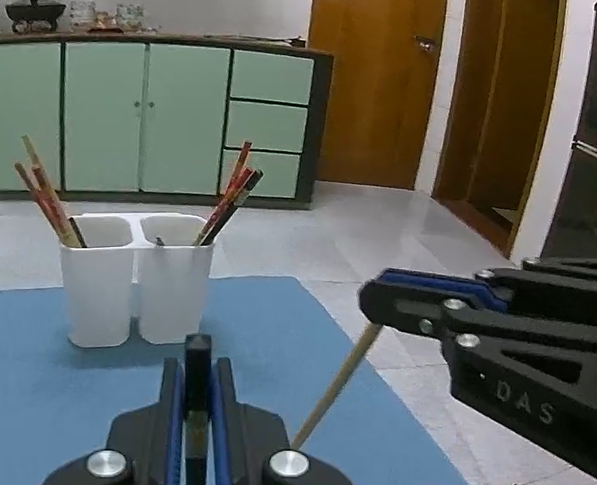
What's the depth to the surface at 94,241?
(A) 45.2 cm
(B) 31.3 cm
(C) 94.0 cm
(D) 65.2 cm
A
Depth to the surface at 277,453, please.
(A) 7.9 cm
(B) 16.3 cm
A
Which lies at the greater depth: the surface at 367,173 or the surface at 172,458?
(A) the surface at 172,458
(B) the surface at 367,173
B
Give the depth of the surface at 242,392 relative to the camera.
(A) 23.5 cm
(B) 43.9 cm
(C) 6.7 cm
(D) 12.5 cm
B
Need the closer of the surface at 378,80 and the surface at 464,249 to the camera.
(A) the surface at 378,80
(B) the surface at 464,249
B
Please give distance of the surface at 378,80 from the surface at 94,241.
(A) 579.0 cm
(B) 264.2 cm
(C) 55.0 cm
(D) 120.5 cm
B
